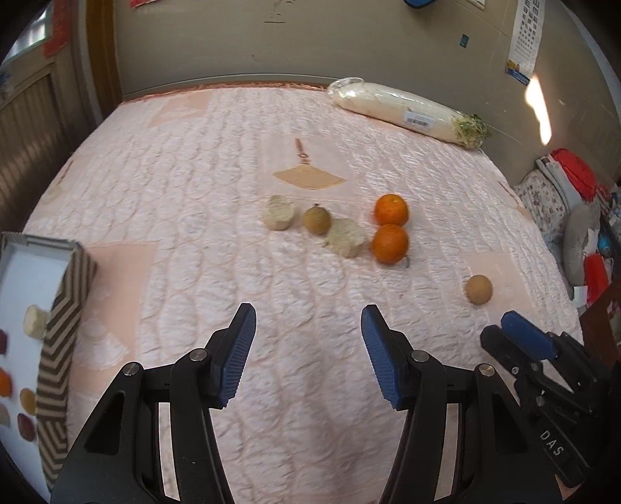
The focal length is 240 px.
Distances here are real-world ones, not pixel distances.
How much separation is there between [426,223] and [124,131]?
19.17 inches

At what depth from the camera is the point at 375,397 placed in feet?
0.438

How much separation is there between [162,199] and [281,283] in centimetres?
15.1

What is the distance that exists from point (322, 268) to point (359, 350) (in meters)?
0.069

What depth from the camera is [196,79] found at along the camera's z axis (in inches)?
18.90

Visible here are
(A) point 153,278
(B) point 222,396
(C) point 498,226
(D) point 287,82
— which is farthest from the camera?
(D) point 287,82

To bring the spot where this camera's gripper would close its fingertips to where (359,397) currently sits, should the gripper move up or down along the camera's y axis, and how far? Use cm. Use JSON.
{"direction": "down", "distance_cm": 5.9}

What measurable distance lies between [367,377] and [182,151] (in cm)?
31.0

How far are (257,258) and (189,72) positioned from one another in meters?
0.641

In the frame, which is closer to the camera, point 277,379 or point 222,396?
point 222,396

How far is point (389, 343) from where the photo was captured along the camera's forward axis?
84 mm

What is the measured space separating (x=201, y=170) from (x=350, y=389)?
0.825 feet

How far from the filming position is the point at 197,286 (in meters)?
0.162

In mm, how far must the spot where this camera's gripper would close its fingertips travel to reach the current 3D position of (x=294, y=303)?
36

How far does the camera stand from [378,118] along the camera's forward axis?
36.4 cm

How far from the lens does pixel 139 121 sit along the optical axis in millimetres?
304

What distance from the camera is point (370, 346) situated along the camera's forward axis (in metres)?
0.101

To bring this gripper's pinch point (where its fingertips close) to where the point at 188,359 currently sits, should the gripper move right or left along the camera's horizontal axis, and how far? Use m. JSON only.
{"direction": "left", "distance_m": 0.042}

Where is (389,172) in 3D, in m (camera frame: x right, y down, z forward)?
(0.103, -0.101, 0.276)

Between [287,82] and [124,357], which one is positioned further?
[287,82]

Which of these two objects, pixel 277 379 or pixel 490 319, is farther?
pixel 490 319

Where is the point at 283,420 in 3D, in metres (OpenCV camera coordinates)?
(-0.014, 0.102, 0.120)

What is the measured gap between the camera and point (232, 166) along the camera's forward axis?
0.244 m

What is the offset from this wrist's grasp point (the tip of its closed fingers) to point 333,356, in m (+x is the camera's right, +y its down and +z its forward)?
(0.018, 0.034, 0.018)

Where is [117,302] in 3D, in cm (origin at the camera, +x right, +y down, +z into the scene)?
(-14.8, 3.8, 14.1)

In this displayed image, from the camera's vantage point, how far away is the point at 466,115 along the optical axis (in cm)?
33.5

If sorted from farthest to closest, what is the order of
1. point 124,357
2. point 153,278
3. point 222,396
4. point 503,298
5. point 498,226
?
point 498,226, point 503,298, point 153,278, point 124,357, point 222,396
